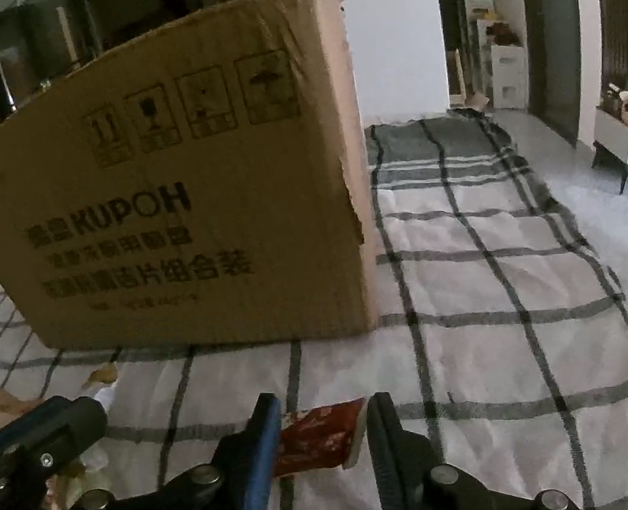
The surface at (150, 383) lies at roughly 0.181 m from the camera.
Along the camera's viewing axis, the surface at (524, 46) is 2.481 m out.
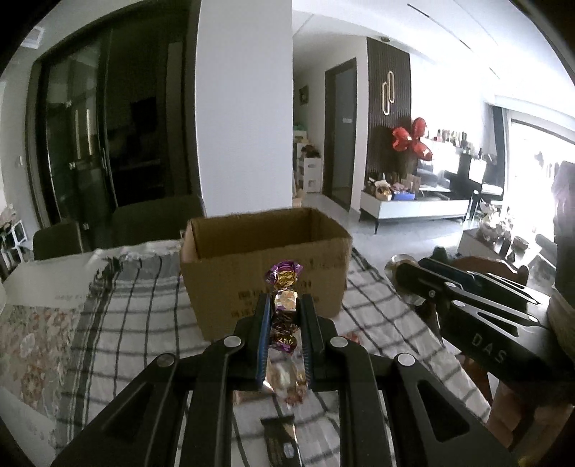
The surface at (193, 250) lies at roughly 0.342 m from the camera.
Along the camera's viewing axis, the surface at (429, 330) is 0.304 m out.
